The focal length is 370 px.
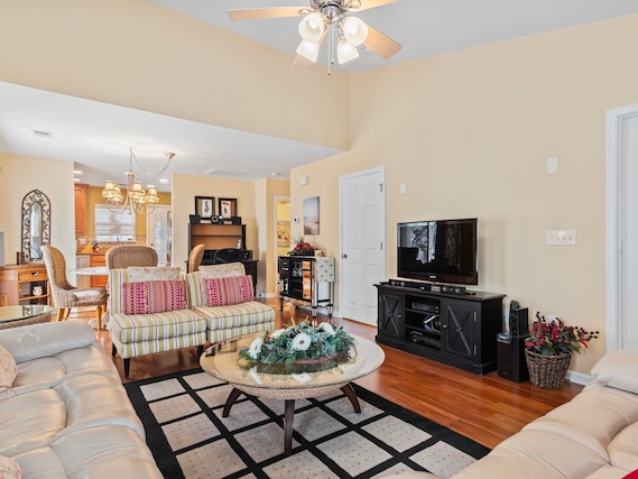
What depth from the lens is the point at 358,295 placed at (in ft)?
17.2

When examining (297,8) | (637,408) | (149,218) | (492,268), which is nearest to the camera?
(637,408)

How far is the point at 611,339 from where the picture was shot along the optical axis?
279 centimetres

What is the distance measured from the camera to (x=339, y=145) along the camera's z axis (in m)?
5.18

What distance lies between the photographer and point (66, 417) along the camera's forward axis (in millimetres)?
1555

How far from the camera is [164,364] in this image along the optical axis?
360cm

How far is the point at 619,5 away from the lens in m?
2.64

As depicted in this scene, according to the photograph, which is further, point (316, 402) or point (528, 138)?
point (528, 138)

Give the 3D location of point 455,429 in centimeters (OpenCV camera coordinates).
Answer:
(85, 117, 226)

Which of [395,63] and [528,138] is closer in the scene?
[528,138]

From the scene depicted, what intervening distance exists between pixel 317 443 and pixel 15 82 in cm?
357

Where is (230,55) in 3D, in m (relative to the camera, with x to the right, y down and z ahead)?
(-0.98, -2.04, 4.08)

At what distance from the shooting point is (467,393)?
2.79 metres

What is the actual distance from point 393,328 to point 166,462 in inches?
103

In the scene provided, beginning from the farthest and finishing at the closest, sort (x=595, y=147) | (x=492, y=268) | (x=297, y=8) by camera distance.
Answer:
(x=492, y=268), (x=595, y=147), (x=297, y=8)

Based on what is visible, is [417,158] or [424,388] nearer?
[424,388]

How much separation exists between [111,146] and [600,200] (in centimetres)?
548

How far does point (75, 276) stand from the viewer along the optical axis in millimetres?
6294

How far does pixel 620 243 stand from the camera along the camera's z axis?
9.15 feet

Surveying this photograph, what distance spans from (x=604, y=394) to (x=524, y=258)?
1801mm

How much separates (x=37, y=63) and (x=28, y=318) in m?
2.08

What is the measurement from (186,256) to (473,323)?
5.62 metres

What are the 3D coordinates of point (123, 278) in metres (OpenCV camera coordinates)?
(-1.93, 0.39, 3.67)
